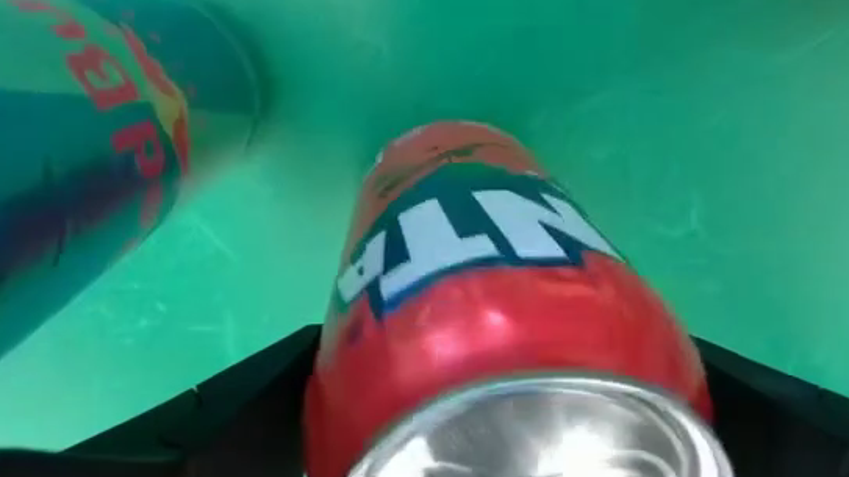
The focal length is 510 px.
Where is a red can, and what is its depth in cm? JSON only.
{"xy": [491, 294], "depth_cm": 6.8}
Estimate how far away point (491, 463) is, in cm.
6.5
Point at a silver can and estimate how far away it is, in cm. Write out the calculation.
Pixel: (551, 454)
Opposite edges: (365, 455), (724, 455)
Size in the image = 724 - 365 = 359 px
Actual size ≈ 4.7 cm
Distance from the camera = focal length * actual size / size in the image = 510 * 4.7 / 359 = 6.7 cm
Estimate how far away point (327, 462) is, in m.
0.071
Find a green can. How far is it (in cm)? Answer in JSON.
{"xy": [99, 83], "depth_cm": 9.3}
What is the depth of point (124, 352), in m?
0.208
